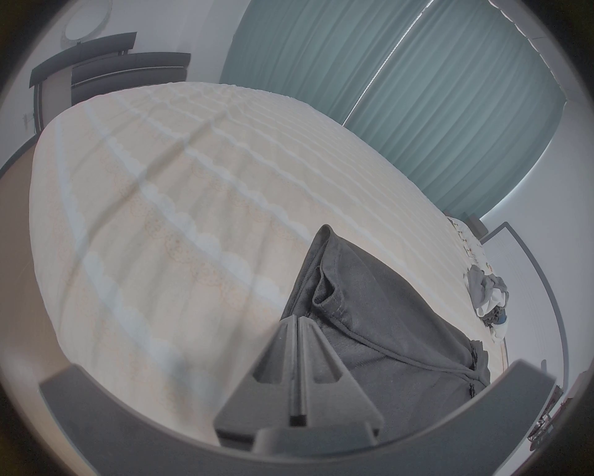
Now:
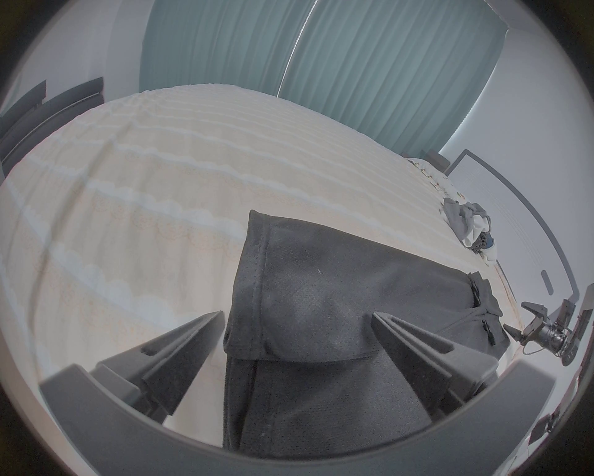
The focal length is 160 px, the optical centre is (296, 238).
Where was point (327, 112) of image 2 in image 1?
[385, 152]
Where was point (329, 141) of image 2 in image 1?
[382, 183]
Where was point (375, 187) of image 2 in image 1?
[410, 235]
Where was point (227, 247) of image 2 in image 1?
[296, 241]
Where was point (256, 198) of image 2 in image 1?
[321, 214]
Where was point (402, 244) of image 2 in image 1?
[419, 289]
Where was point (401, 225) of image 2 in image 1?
[424, 274]
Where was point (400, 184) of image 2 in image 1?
[434, 239]
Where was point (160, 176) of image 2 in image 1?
[252, 170]
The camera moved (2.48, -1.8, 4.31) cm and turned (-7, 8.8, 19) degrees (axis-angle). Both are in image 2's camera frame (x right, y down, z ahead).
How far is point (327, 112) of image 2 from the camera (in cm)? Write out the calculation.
Same point in image 1: (385, 152)
Lens distortion: too large to triangulate
Depth by eye: about 118.6 cm
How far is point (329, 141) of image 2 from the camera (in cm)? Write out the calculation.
Same point in image 1: (382, 183)
Lens distortion: too large to triangulate
Depth by eye: about 40.5 cm
